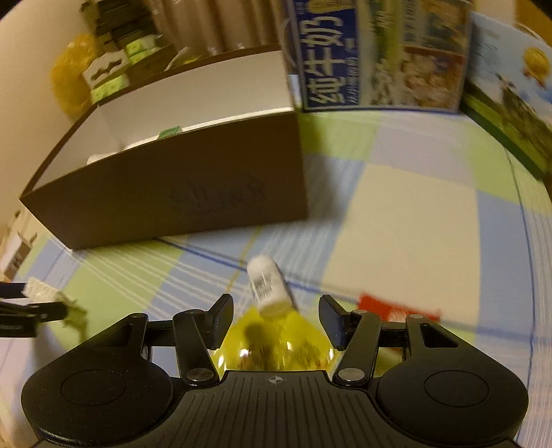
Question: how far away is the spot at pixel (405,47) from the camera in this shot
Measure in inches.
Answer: 10.1 inches

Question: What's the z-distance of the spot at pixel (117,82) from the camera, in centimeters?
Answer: 81.0 centimeters

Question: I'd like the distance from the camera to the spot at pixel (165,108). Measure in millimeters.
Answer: 370 millimeters

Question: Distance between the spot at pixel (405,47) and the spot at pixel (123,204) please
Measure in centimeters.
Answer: 41.1 centimeters

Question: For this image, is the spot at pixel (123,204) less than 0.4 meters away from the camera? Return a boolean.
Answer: true

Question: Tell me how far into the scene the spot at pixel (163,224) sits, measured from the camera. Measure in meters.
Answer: 0.250 meters

